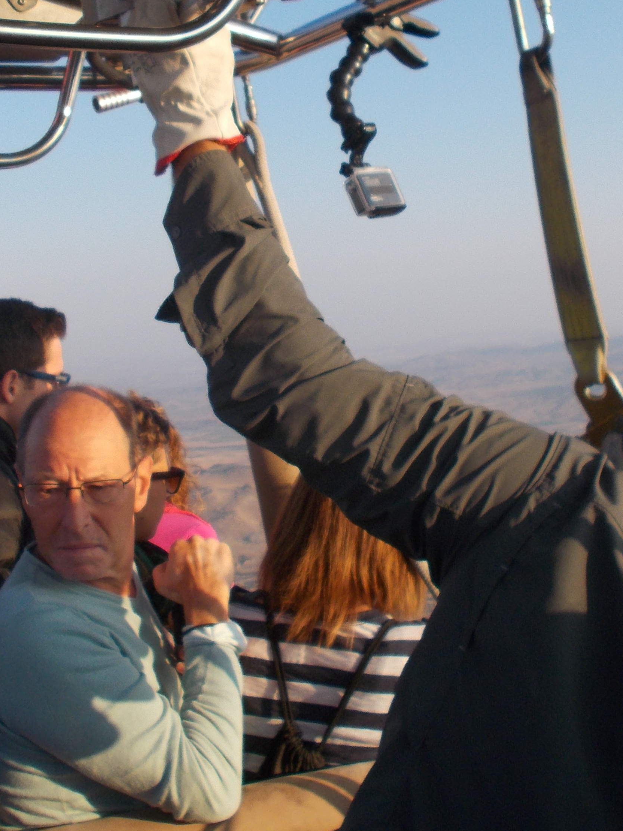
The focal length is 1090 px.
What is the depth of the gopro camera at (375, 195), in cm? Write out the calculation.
Edges: (346, 192), (400, 192)
Real span ≈ 7.5 cm
Apparent span = 400 - 346 = 54 px
Depth = focal length · real span / apparent span = 1090 · 7.5 / 54 = 151.4 cm
